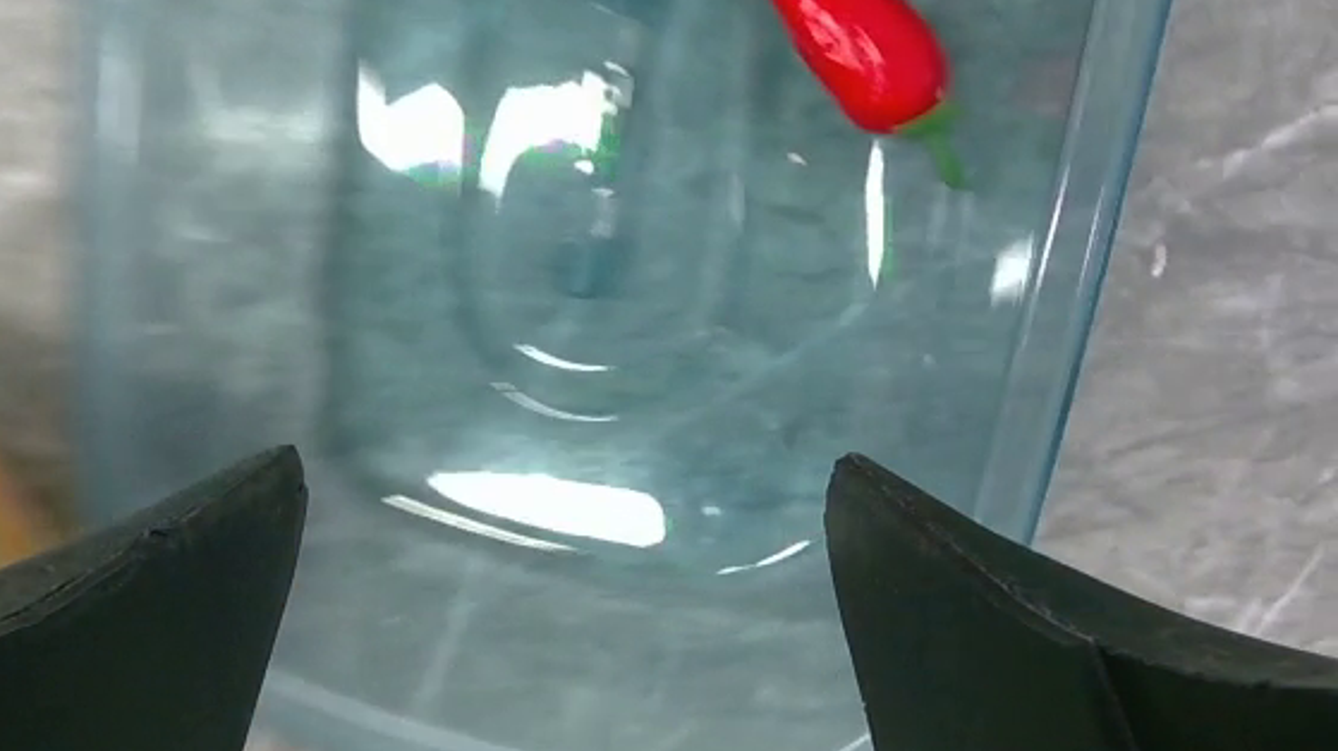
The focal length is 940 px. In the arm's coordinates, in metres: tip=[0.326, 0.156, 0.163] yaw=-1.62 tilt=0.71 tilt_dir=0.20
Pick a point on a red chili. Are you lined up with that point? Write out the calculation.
Red chili: pixel (862, 39)
Where the gripper would land, going straight down: (685, 325)
Error right in the image ≈ 0.049 m
Error up in the image ≈ 0.082 m
Image right, in the arm's axes = (cos(yaw), sin(yaw)) = (cos(-1.62), sin(-1.62)) = (-0.049, -0.999)
Image up, in the arm's axes = (-sin(yaw), cos(yaw)) = (0.999, -0.049)
Move = error right × image right + error up × image up = 0.049 × (-0.049, -0.999) + 0.082 × (0.999, -0.049) = (0.080, -0.053) m
Goal = tip + move = (0.326, 0.156) + (0.080, -0.053) = (0.406, 0.103) m
Length of the move = √(0.080² + (-0.053)²) = 0.096 m
Lined up (within 0.02 m)? 0.096 ≥ 0.02, so no
